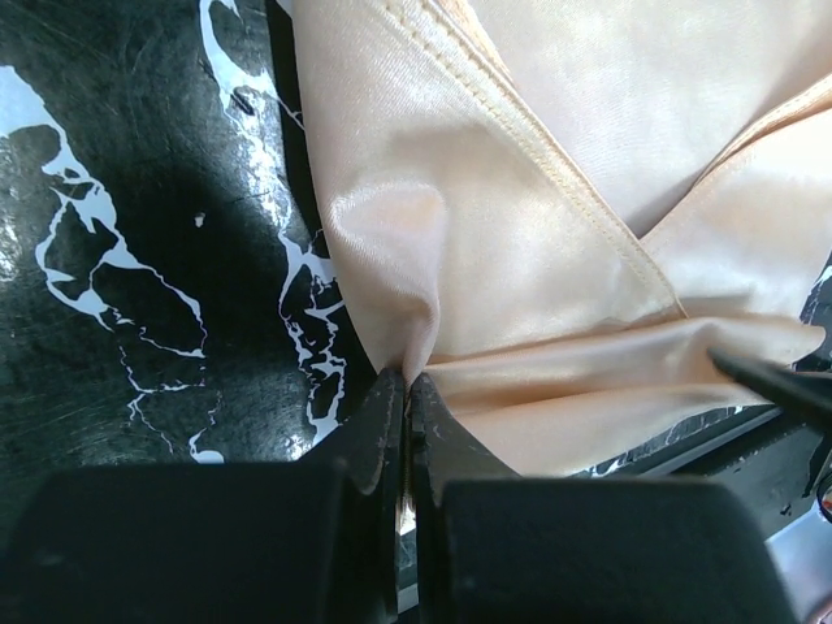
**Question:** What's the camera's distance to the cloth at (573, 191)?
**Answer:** 156mm.

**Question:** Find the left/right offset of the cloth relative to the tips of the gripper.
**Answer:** 50mm to the right.

